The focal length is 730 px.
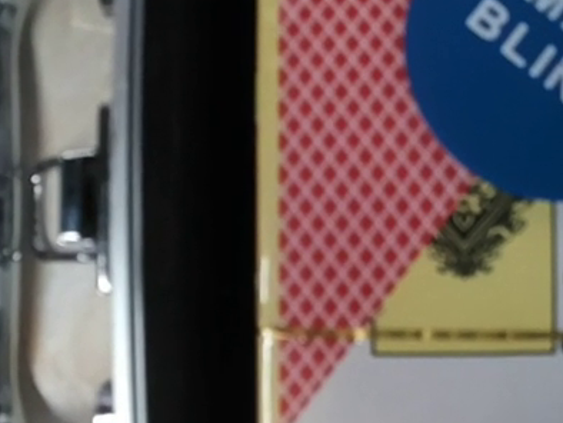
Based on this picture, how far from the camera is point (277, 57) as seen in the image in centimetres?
11.6

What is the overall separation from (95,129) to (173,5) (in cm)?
4.3

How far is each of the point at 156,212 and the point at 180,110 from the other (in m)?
0.016

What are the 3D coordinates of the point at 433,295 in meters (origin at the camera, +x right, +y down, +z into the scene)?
(0.024, 0.013, 0.111)

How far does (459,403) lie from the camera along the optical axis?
0.359 ft

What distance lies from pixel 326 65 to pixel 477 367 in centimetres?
5.3

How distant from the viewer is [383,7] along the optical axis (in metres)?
0.115

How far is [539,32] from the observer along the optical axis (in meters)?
0.109

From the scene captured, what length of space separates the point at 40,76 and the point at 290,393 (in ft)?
0.270

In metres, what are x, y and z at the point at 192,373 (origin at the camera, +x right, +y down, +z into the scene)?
(-0.013, 0.024, 0.108)

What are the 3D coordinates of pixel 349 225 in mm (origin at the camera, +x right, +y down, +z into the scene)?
(11, 2, 113)

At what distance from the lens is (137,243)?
0.355ft

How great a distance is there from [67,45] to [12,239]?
1.62 inches

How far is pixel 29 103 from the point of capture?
0.469 ft

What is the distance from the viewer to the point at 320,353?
0.367 feet

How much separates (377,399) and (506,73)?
0.178 ft

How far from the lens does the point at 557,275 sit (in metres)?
0.109

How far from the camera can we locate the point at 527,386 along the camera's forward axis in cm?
10.9
